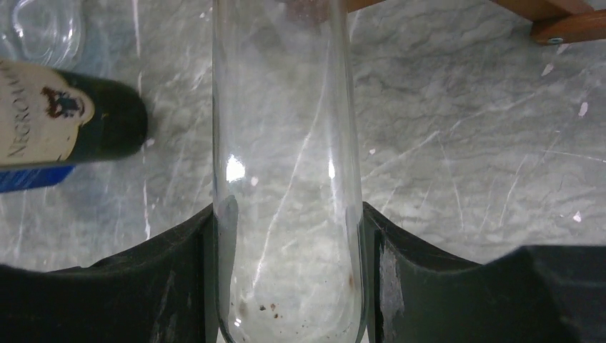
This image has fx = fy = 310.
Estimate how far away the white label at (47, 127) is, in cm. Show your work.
Actual span ≈ 6.4 cm
Edges: (47, 68), (47, 161)
Span in the image = 161 − 68 = 93 px
Depth = focal length × actual span / span in the image = 310 × 6.4 / 93 = 21.3 cm
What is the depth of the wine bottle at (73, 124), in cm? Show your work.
Actual span ≈ 6.7 cm
Edges: (73, 73), (73, 163)
Span in the image = 163 − 73 = 90 px
Depth = focal length × actual span / span in the image = 310 × 6.7 / 90 = 23.1 cm
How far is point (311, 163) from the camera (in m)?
0.133
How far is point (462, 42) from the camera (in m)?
0.202
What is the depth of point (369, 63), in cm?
22.1
